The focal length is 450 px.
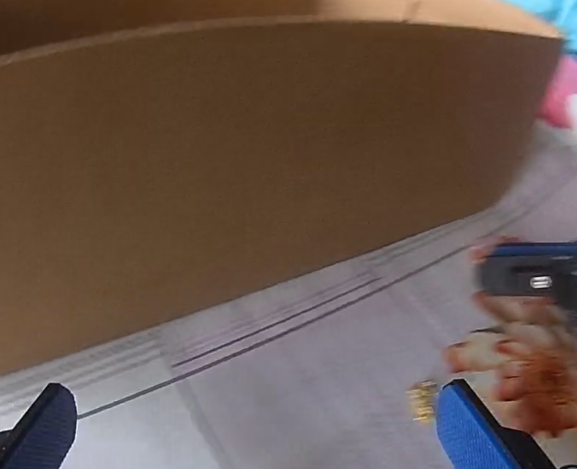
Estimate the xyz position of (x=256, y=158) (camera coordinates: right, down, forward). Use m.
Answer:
(-0.009, -0.022, 0.128)

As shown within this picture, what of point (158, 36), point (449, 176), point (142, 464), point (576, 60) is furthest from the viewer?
point (576, 60)

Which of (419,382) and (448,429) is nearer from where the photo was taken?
(448,429)

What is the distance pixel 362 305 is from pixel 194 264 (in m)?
0.08

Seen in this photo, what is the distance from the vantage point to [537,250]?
0.610ft

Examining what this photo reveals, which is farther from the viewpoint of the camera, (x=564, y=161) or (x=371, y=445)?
(x=564, y=161)

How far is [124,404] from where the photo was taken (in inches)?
5.48

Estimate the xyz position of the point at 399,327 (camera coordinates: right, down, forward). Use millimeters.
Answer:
(47, 38, 181)

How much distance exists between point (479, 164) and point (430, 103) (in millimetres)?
71

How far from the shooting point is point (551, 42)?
16.3 centimetres

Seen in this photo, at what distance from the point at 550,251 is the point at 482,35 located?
0.334 feet

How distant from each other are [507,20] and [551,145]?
0.12 m

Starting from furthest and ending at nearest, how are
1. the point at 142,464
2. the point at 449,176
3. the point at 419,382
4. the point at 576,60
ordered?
the point at 576,60 → the point at 449,176 → the point at 419,382 → the point at 142,464

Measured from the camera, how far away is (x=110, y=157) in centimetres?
10.1

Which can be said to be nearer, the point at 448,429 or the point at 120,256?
the point at 448,429

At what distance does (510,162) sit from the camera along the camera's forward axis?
0.23 meters

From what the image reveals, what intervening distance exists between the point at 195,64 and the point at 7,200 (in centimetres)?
5.6

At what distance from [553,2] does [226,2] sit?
0.55m

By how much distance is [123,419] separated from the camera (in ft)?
0.44

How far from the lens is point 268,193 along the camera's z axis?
142mm

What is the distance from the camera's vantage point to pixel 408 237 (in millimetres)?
221

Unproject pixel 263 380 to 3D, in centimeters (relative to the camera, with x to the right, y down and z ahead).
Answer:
(-0.9, 5.2, 15.5)

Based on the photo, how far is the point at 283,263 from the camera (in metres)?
0.18
